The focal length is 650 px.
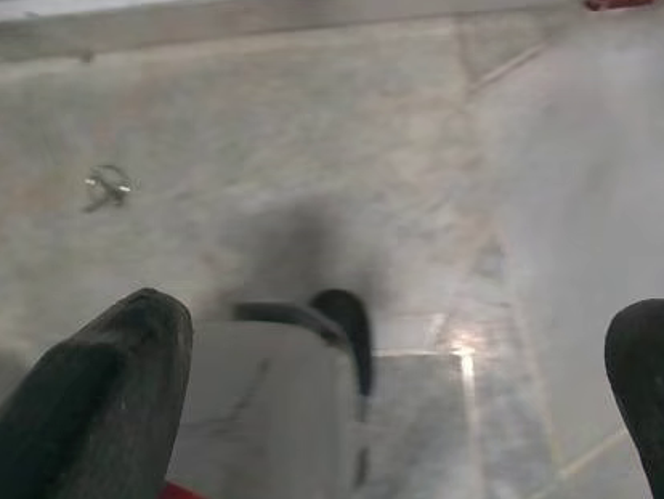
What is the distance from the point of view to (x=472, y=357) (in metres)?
0.620

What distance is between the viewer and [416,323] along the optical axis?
62.8 cm

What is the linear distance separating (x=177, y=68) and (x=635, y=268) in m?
0.491

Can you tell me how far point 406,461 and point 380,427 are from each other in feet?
0.133

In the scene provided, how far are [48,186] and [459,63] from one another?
42.9 cm

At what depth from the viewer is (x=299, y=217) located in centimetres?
64.6

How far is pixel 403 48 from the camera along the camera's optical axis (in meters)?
0.649

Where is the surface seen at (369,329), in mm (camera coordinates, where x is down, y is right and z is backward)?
(79, 37, -631)

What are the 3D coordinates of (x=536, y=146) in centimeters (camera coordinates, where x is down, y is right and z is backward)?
(-9.8, 19.8, -63.1)

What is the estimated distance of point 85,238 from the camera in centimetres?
66.4

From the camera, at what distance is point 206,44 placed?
664 mm

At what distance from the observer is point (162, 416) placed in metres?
0.089

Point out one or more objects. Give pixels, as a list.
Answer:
- key ring [106,185]

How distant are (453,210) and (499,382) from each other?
0.171 meters

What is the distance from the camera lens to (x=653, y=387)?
8.5cm
